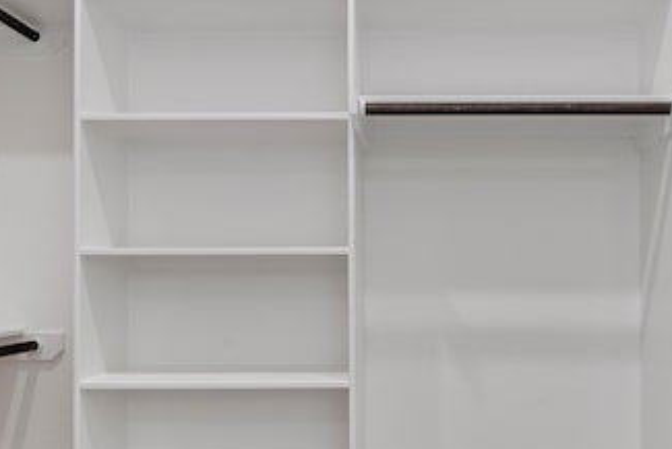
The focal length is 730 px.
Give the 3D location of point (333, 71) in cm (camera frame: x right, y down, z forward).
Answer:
(0, -47, 230)

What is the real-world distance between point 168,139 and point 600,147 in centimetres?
130

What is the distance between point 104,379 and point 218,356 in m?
0.34

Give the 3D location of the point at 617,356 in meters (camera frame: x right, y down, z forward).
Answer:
(0.86, 0.40, 2.14)

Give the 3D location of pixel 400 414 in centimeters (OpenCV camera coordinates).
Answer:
(20, 58, 221)

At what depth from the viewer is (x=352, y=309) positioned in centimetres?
195

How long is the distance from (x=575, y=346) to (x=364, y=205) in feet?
2.54

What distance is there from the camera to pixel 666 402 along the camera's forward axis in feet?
6.21

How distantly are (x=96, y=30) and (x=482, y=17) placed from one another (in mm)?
1094

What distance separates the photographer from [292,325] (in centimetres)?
225

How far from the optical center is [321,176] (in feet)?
7.48

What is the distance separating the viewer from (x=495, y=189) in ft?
7.26

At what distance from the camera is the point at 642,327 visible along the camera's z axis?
2.12 meters

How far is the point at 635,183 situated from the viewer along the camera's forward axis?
7.09ft

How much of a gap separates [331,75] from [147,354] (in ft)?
3.35

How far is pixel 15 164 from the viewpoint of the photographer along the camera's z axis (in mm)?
2386

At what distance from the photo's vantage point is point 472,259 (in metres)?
2.21

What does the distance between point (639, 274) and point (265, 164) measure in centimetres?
119
